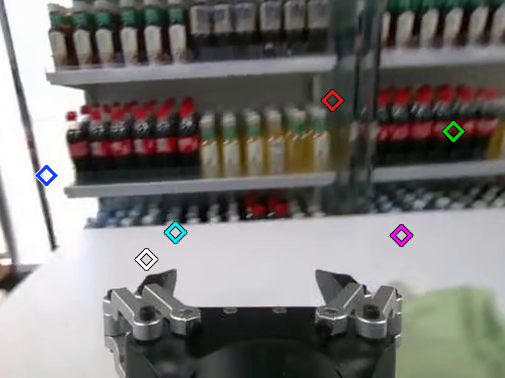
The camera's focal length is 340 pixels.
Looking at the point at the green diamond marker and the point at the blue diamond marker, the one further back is the point at the blue diamond marker.
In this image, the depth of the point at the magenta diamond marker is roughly 52.8 cm.
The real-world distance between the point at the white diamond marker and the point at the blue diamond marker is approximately 150.4 cm.
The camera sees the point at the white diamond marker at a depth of 47.6 cm.
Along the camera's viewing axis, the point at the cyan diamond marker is 55.3 cm out.
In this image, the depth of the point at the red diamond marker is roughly 111.6 cm.
